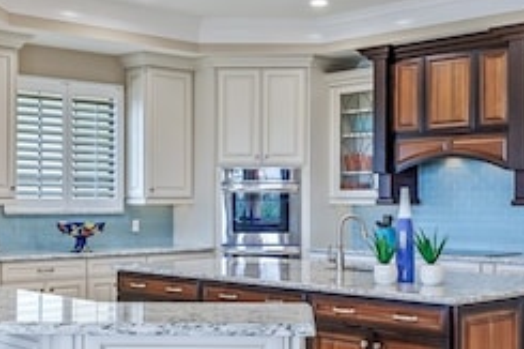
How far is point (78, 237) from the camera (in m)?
7.102
